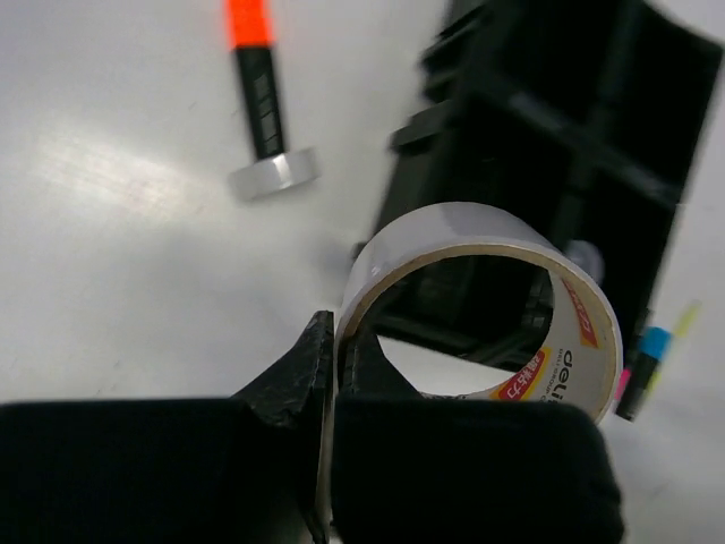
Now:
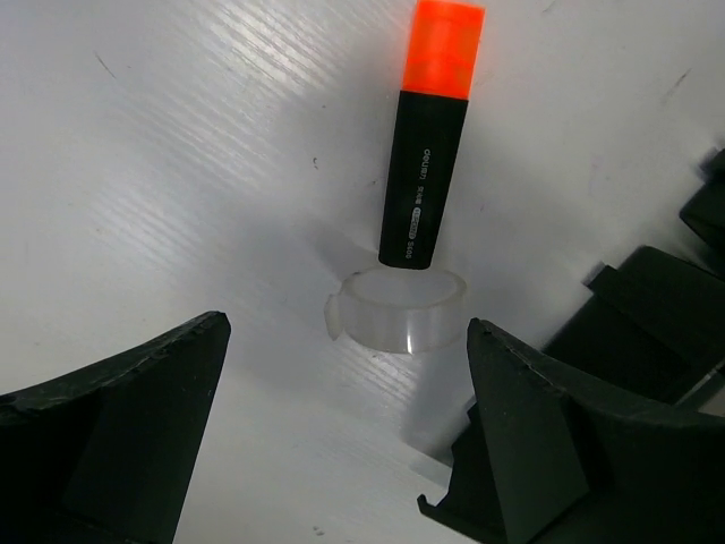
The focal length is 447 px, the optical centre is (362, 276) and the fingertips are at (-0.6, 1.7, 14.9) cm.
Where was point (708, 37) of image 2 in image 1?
out of view
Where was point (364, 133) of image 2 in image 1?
[217, 85]
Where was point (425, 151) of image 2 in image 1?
[257, 81]
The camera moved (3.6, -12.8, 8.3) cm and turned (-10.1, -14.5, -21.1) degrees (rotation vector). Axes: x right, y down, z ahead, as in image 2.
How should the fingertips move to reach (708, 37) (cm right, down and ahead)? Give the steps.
Match in image 1: out of view, so can't triangulate
Depth by eye ≈ 18.1 cm
Right of the camera ≈ 14.2 cm
Down from the camera ≈ -9.8 cm
From the fingertips = (right, down, depth) - fingertips = (14.2, -9.8, 18.1) - (-0.6, 1.7, 14.9) = (14.8, -11.5, 3.2) cm
Between the fingers? no
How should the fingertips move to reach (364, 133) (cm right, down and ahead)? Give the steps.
Match in image 1: (217, 85)
Lens distortion: small
With the camera's turn undone = (217, 85) rotated by (10.1, 14.5, 21.1) degrees = (422, -31)
Disparity in y = -31 - 133 = -164 px
Pixels from centre = -31 - 276 = -307 px
Depth = (focal length × move down - pixels from centre × move ahead) / disparity = (447 × (-12.8) - (-307) × 8.3) / (-164) = (-5721.6 - (-2548.1)) / (-164) = -3173.5 / (-164) = 19.4 cm
Right of the camera = (x - centre x) × depth / focal length = (364 - 362) × 19.4 / 447 = 0.1 cm
Down from the camera = (y - centre y) × depth / focal length = (133 - 276) × 19.4 / 447 = -6.2 cm
From the fingertips = (right, down, depth) - fingertips = (0.1, -6.2, 19.4) - (-0.6, 1.7, 14.9) = (0.7, -7.9, 4.5) cm
Between the fingers? no
